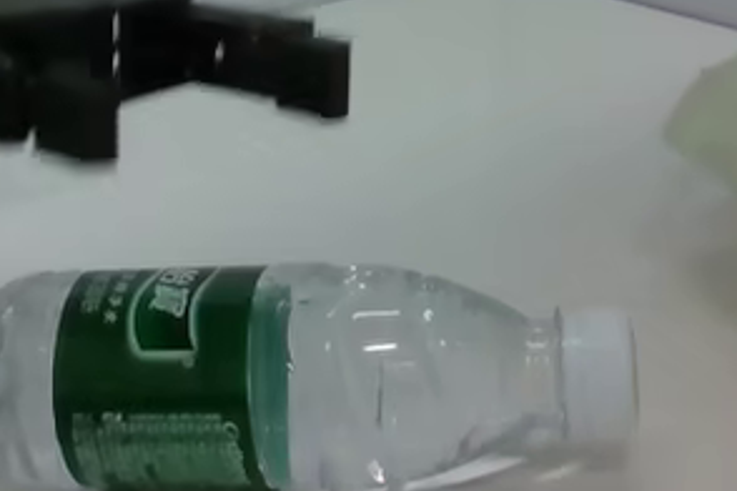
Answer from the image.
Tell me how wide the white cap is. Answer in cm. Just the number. 1.7
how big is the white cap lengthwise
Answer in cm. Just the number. 3.5
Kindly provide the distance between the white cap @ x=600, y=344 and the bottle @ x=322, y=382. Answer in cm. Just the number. 7.1
